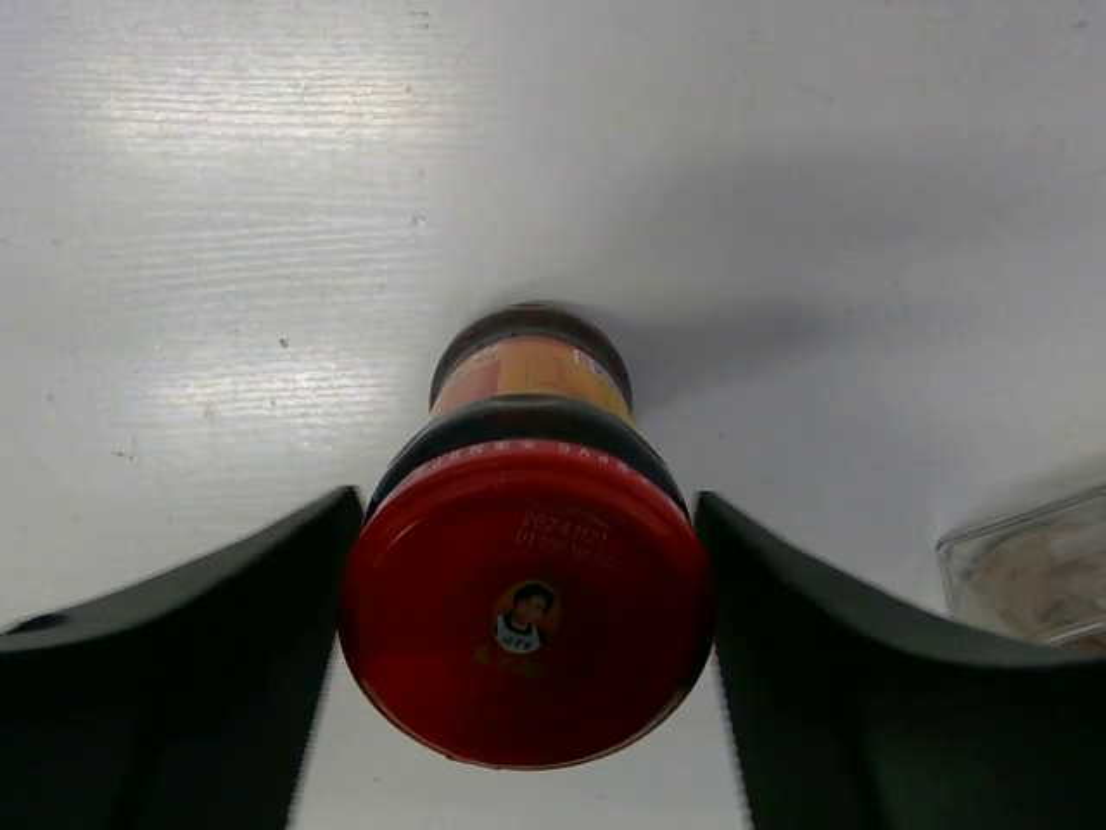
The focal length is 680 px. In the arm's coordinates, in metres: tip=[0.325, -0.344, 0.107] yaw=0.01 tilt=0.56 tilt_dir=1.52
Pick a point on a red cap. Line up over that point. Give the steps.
Red cap: pixel (527, 597)
Where the gripper would land: (523, 499)
Gap right in the picture ≈ 0.001 m
Gap up in the picture ≈ 0.003 m
Picture right, in the arm's axes = (cos(yaw), sin(yaw)) = (cos(0.01), sin(0.01)) = (1.000, 0.010)
Picture up, in the arm's axes = (-sin(yaw), cos(yaw)) = (-0.010, 1.000)
Move = gap right · picture right + gap up · picture up = 0.001 · (1.000, 0.010) + 0.003 · (-0.010, 1.000) = (0.001, 0.003) m
Goal = tip + move = (0.325, -0.344) + (0.001, 0.003) = (0.326, -0.341) m
Length of the move = √(0.001² + 0.003²) = 0.003 m
Lined up before moving (within 0.02 m)? 0.003 < 0.02, so yes
